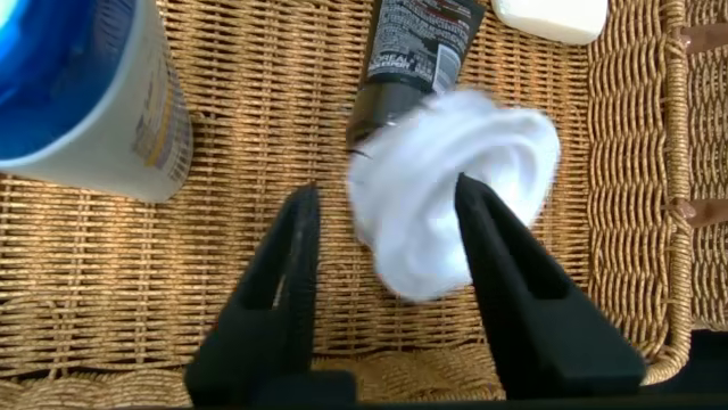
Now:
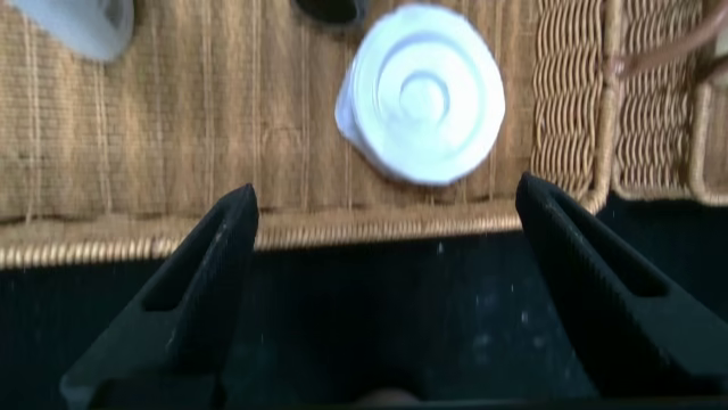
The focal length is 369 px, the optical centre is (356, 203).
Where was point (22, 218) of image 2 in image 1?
[45, 374]
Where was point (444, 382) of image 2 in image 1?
out of view
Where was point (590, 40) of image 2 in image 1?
[653, 179]
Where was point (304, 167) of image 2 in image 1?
[353, 308]
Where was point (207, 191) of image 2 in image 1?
hidden
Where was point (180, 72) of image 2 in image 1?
[231, 211]
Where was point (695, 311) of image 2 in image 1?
on the gripper
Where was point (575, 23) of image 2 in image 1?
[633, 159]
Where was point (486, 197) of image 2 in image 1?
hidden
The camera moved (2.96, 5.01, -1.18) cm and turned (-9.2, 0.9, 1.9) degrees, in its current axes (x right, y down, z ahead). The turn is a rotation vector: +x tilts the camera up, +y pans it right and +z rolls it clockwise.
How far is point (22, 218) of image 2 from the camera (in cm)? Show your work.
Same point in image 1: (45, 374)
Lens distortion: small
With the camera's turn undone = (45, 374) rotated by (9.2, -0.9, -1.9) degrees = (59, 318)
Parallax in y = 318 - 218 = 100 px
Pixels from centre = 318 - 203 = 115 px
Depth = (focal length × move down - pixels from centre × move ahead) / parallax = (369 × 5.01 - 115 × (-1.18)) / 100 = (1848.69 - (-135.7)) / 100 = 1984.39 / 100 = 19.8 cm
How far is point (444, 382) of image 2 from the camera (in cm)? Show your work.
Same point in image 1: out of view, so can't triangulate
Depth ≈ 29.4 cm
